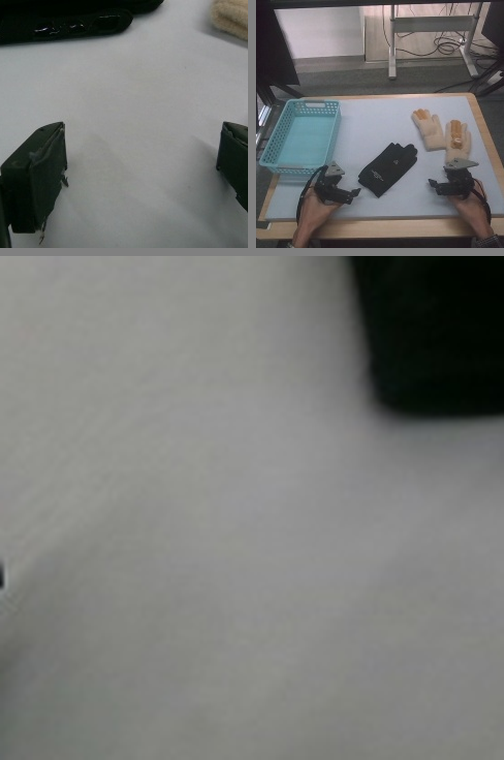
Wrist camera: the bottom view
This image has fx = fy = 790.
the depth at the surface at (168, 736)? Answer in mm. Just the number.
107
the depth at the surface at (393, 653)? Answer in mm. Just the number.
112
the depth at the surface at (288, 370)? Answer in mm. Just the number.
129
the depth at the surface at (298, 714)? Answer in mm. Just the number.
108
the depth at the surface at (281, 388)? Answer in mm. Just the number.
127
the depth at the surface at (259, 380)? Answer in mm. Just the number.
128
